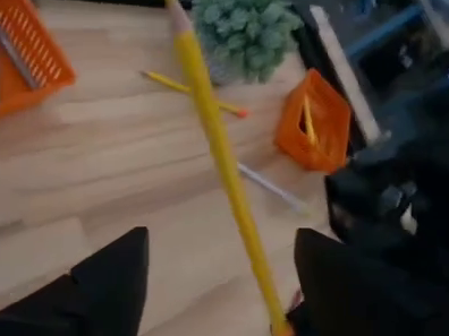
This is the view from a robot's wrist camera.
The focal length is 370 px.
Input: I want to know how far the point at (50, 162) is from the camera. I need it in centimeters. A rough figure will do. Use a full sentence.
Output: The camera is separated from the point at (50, 162) by 35 cm.
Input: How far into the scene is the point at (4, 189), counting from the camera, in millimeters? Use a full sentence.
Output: The distance from the camera to the point at (4, 189) is 316 mm.
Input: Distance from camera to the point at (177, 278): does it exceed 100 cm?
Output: No.
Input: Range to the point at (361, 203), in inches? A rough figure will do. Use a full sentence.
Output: From the viewpoint of this photo, the point at (361, 203) is 9 in away.
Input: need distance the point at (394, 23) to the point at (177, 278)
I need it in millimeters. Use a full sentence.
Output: As the crow flies, the point at (394, 23) to the point at (177, 278) is 2374 mm.
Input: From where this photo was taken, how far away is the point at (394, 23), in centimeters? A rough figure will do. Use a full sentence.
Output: Along the camera's viewing axis, the point at (394, 23) is 229 cm out.
